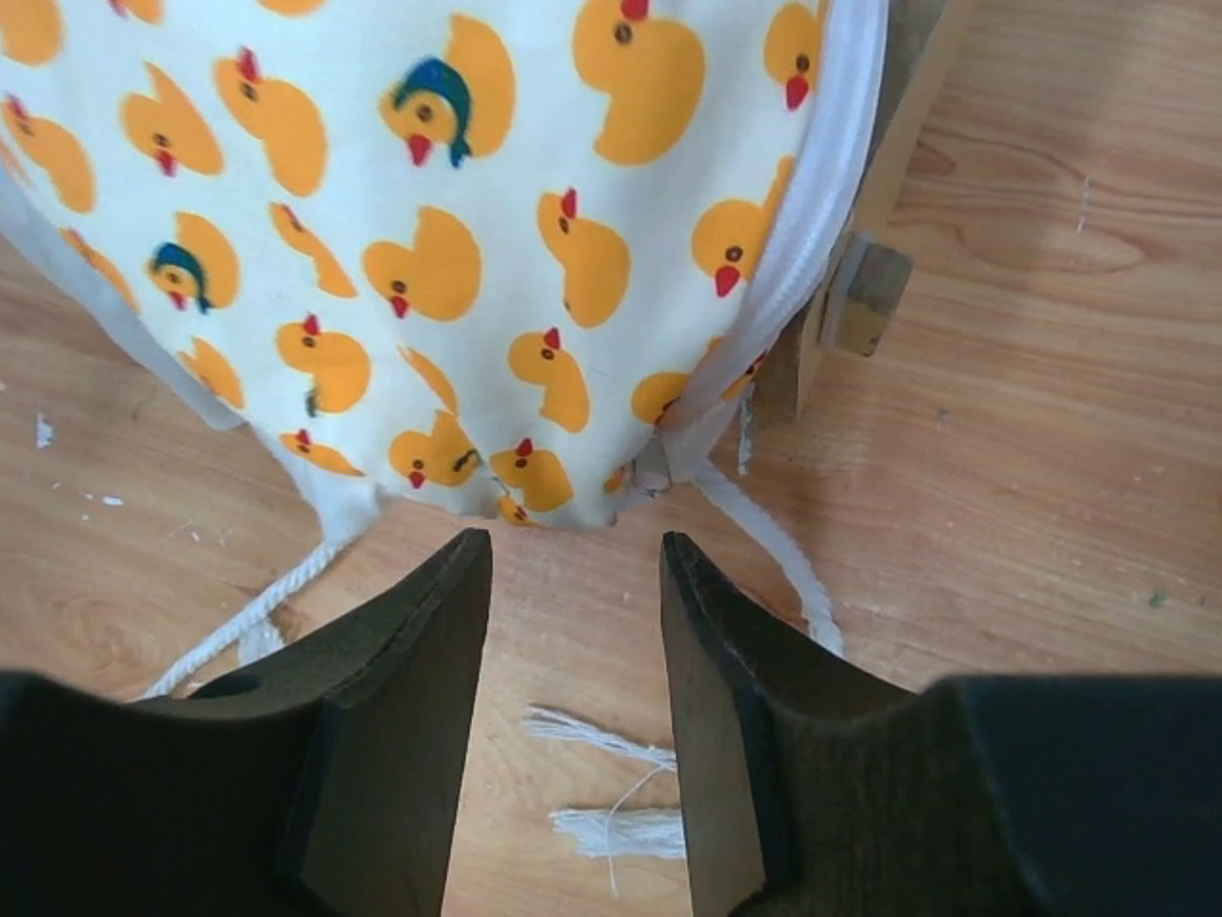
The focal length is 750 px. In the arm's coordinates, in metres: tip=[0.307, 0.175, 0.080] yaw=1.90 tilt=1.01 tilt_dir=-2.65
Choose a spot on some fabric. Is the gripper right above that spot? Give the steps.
Fabric: at (447, 239)
Where the gripper would land: (638, 549)
Gap right in the picture ≈ 0.001 m
Gap up in the picture ≈ 0.040 m
Picture right, in the arm's axes = (cos(yaw), sin(yaw)) = (cos(1.90), sin(1.90)) = (-0.323, 0.946)
Picture up, in the arm's axes = (-sin(yaw), cos(yaw)) = (-0.946, -0.323)
Move = gap right * picture right + gap up * picture up = 0.001 * (-0.323, 0.946) + 0.040 * (-0.946, -0.323) = (-0.038, -0.012) m
New position = tip + move = (0.307, 0.175) + (-0.038, -0.012) = (0.269, 0.163) m
Distance to move = sqrt((-0.038)^2 + (-0.012)^2) = 0.040 m
Lined up (within 0.02 m)? 0.040 >= 0.02, so no
